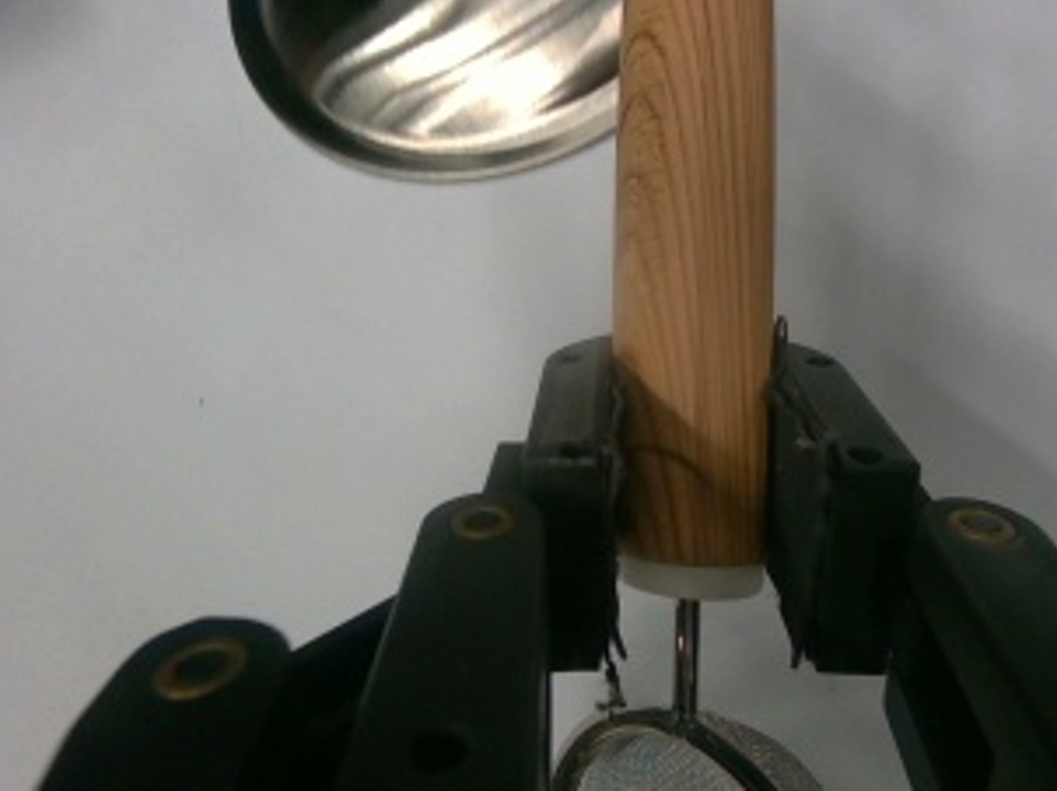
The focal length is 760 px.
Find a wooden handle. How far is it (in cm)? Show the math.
Position in the image: (691, 274)
Edges: (617, 259), (771, 259)
Span in the image = 771 - 617 = 154 px
Real span ≈ 2.0 cm
Distance from the camera = focal length · real span / span in the image = 760 · 2.0 / 154 = 9.9 cm
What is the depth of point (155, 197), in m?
0.201
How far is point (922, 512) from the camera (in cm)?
7.4
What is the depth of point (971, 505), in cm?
7.4
